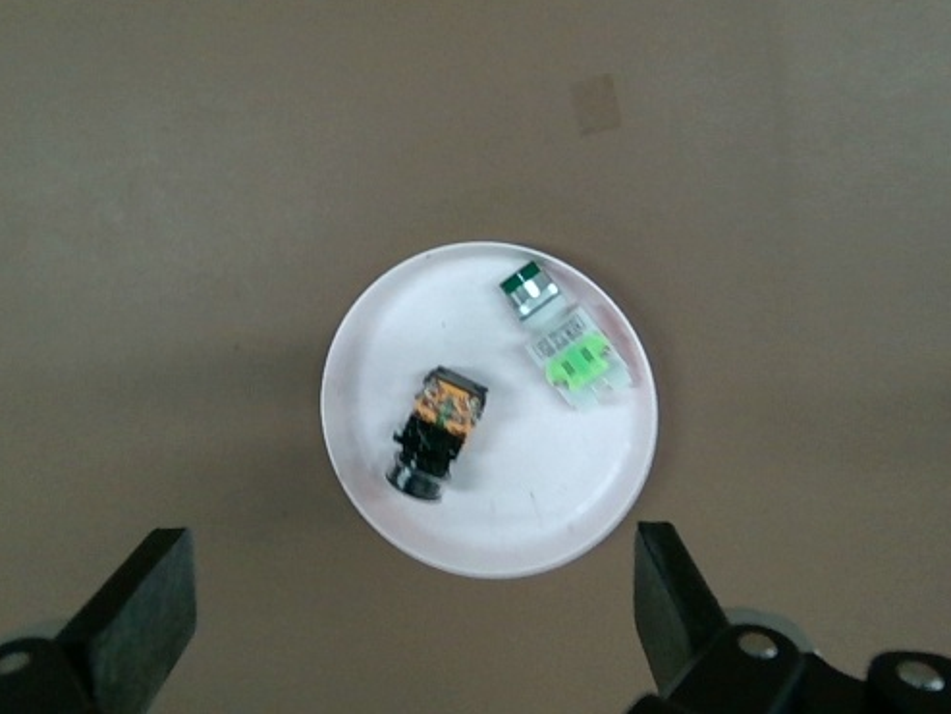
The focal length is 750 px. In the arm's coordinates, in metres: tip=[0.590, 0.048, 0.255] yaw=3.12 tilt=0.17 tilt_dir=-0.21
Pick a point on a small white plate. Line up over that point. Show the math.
Small white plate: at (546, 473)
Spot straight below the gripper: (525, 343)
Offset right in the picture ≈ 0.012 m
Offset up in the picture ≈ -0.074 m
Picture right, in the arm's axes = (cos(yaw), sin(yaw)) = (cos(3.12), sin(3.12)) = (-1.000, 0.022)
Picture up, in the arm's axes = (-sin(yaw), cos(yaw)) = (-0.022, -1.000)
Move = offset right × picture right + offset up × picture up = 0.012 × (-1.000, 0.022) + (-0.074) × (-0.022, -1.000) = (-0.010, 0.074) m
Target = tip + move = (0.590, 0.048) + (-0.010, 0.074) = (0.580, 0.122) m
Length of the move = √((-0.010)² + 0.074²) = 0.075 m
Lined up already (within 0.02 m)? 0.075 ≥ 0.02, so no
